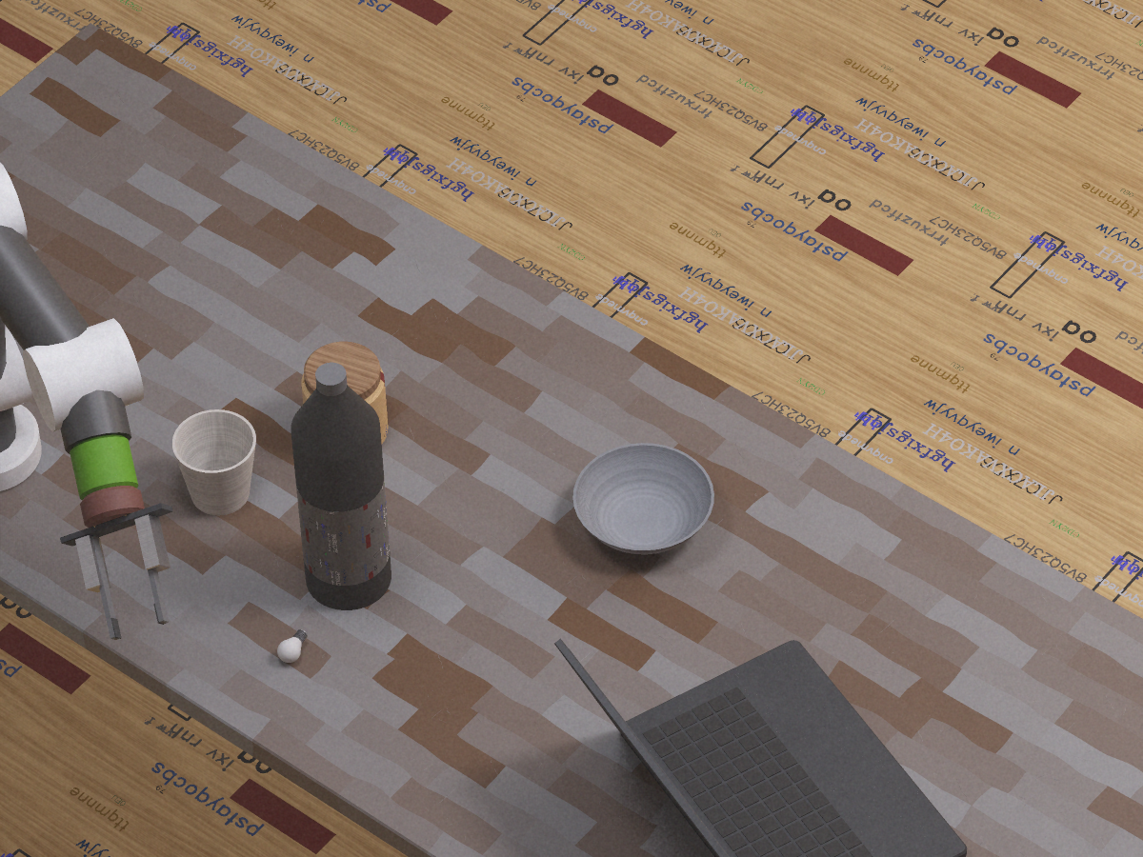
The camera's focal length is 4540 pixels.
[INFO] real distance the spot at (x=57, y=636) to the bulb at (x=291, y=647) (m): 1.02
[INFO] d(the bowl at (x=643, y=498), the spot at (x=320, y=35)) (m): 1.68
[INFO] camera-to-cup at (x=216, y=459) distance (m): 4.72
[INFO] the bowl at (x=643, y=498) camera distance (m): 4.70
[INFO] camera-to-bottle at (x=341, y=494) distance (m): 4.47
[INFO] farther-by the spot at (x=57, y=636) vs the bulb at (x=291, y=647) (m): 0.96
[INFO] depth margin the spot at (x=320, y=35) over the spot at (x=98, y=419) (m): 1.90
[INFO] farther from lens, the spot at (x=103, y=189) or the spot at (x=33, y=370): spot at (x=103, y=189)
